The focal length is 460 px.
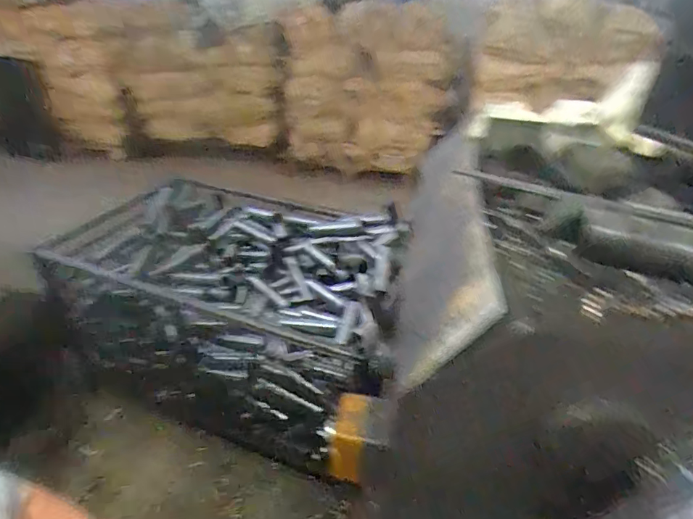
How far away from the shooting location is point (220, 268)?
164.6cm

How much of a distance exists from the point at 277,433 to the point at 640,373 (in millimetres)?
1145

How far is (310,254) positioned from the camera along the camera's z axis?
1541 millimetres

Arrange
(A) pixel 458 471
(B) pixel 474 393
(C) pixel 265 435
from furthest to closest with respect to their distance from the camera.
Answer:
1. (C) pixel 265 435
2. (A) pixel 458 471
3. (B) pixel 474 393

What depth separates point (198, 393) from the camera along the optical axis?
4.702 feet

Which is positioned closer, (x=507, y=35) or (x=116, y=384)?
(x=116, y=384)

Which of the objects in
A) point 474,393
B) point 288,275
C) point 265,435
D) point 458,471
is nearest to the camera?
point 474,393

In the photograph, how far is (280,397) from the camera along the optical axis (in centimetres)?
128.1

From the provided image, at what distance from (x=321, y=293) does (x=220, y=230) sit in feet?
1.655

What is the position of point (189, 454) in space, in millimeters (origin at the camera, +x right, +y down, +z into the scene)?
(-500, 619, 1454)

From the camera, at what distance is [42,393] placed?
58.50 inches

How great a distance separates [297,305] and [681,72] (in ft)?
3.905

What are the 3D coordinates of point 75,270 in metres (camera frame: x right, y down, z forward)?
(-0.807, 0.033, 1.364)

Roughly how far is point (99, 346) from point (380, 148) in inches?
71.00

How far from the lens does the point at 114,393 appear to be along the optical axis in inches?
58.56

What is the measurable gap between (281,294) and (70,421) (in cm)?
79.9

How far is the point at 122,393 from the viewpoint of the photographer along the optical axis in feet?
4.884

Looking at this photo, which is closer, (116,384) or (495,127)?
(495,127)

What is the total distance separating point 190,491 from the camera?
1.414 meters

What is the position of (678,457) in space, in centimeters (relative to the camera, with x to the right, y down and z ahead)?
(28.1, 16.7, 38.7)

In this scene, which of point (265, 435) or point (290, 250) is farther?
point (290, 250)

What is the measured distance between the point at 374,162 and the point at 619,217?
2.433 m

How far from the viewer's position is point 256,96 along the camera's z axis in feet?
9.004
